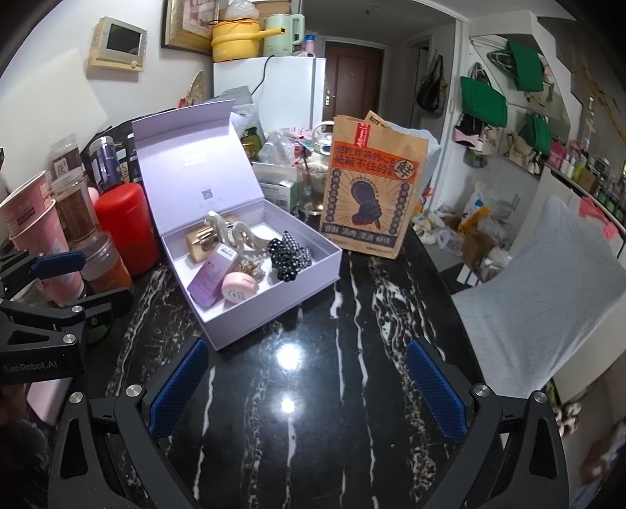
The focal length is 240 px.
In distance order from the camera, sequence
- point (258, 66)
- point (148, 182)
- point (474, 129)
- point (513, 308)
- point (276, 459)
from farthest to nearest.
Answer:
point (474, 129), point (258, 66), point (513, 308), point (148, 182), point (276, 459)

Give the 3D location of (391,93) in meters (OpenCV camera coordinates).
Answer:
(1.210, -2.540, 2.702)

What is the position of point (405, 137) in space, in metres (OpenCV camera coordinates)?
(0.144, -0.193, 0.300)

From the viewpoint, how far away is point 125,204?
0.293m

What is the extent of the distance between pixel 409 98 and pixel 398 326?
328.8 centimetres

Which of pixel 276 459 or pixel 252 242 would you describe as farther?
pixel 252 242

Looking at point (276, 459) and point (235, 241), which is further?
point (235, 241)

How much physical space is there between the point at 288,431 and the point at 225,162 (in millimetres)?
476

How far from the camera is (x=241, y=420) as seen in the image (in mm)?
219

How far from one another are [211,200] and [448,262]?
1752mm

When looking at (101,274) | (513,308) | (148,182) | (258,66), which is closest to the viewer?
(101,274)

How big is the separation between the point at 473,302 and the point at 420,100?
6.416 ft

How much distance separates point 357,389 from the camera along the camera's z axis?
25.5 cm

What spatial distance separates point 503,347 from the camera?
0.544m

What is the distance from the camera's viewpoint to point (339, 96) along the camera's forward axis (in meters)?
3.077

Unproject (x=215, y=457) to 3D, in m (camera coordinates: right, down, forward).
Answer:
(-0.097, 0.199, 0.181)

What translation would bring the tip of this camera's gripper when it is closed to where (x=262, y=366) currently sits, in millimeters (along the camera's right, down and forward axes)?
(-57, 84, 144)

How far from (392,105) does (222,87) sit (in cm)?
295.4

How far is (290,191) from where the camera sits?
509mm

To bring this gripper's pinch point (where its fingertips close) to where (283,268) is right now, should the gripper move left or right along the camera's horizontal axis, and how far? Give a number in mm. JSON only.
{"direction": "left", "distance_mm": 33}

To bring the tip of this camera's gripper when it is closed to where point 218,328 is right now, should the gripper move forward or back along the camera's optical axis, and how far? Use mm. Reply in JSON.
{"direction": "forward", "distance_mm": 136}

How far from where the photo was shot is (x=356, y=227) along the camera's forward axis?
419mm

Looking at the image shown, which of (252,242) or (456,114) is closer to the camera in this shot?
(252,242)

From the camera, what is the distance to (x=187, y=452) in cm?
17.8

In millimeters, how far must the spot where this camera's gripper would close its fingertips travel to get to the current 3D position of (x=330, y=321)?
208

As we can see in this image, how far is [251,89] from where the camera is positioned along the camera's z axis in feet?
2.744

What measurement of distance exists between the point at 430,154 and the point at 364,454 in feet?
2.175
